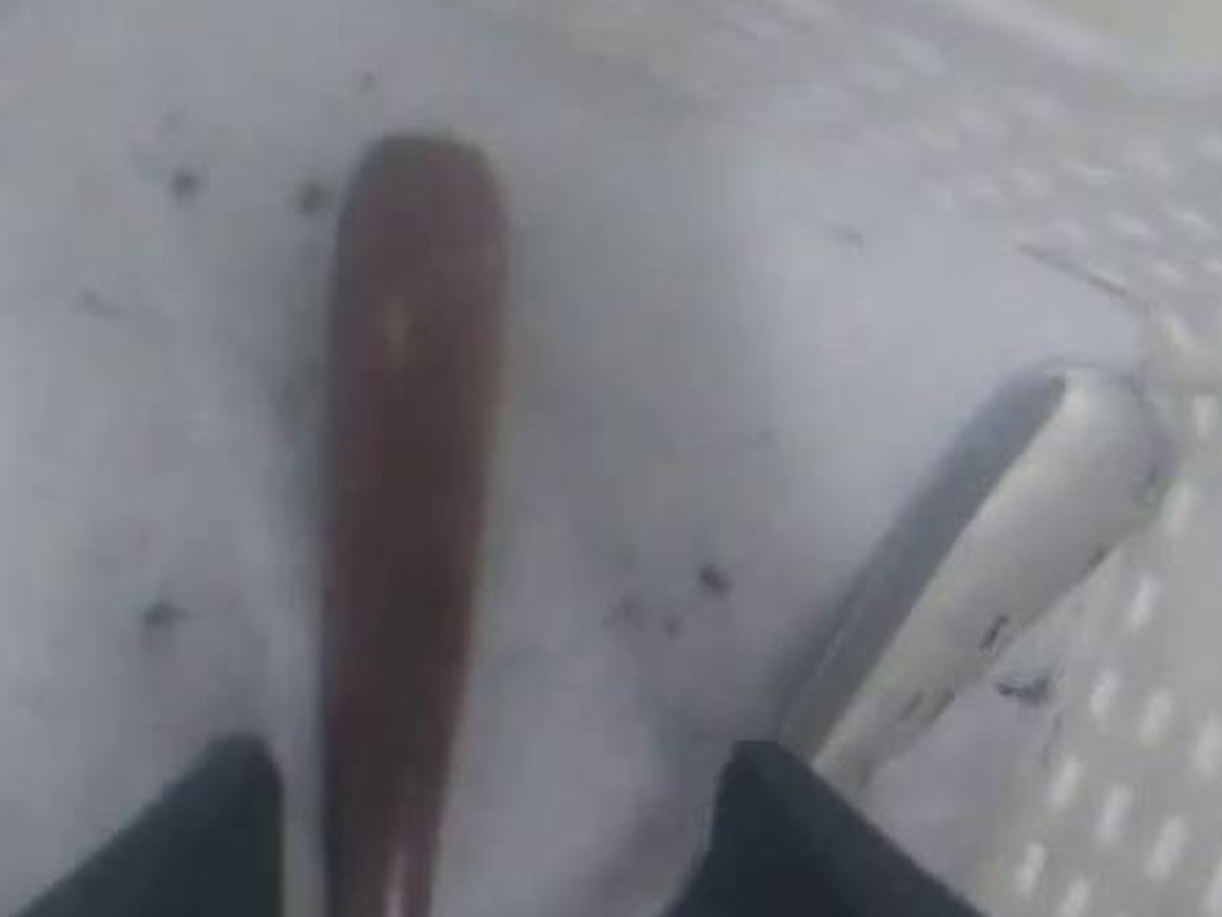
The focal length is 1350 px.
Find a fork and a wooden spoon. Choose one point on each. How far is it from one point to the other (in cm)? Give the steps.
Fork: pixel (956, 563), depth ~ 13.2 cm
Wooden spoon: pixel (408, 452), depth ~ 12.0 cm
Offset across the image ~ 5.4 cm
Depth offset = 13.2 - 12.0 = 1.2 cm
Total distance = sqrt(offset across the image**2 + depth offset**2) = sqrt(5.4**2 + 1.2**2) = 5.5 cm
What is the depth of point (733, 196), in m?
0.12
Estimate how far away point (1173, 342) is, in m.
0.13
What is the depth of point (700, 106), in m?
0.12
